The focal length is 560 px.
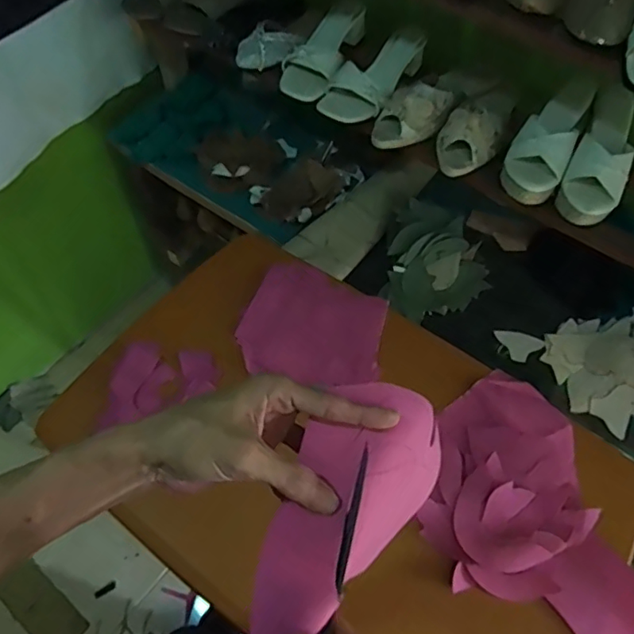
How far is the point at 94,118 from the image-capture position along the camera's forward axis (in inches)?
48.64

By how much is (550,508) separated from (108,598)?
42.46 inches

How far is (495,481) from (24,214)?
109.5 centimetres

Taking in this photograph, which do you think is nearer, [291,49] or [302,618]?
[302,618]

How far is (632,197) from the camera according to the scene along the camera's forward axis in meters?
1.099

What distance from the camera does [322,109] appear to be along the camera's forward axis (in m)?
0.898

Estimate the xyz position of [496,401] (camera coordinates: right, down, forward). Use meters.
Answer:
(0.256, 0.121, 0.799)

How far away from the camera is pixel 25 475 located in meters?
0.346

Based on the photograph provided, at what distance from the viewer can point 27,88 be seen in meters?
1.073

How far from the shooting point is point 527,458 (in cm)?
75.3

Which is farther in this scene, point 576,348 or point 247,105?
point 247,105

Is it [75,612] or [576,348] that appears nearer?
[576,348]

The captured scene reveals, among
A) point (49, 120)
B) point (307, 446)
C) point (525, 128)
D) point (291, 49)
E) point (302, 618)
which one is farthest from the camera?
point (49, 120)

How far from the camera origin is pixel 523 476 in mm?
741

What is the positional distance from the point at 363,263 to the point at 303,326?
8.25 inches

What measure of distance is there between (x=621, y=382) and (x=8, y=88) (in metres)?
1.196

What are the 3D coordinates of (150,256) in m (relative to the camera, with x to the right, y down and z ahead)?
(-0.472, -0.172, 1.586)

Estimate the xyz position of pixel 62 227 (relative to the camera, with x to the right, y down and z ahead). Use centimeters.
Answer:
(-60.7, -21.3, 133.3)

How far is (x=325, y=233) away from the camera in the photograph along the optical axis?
3.383 ft

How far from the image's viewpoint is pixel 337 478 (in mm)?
366

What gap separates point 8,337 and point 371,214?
102.6cm

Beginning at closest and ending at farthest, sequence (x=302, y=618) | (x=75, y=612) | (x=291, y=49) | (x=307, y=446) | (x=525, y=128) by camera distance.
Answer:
(x=302, y=618) < (x=307, y=446) < (x=525, y=128) < (x=291, y=49) < (x=75, y=612)

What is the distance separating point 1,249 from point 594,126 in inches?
46.95
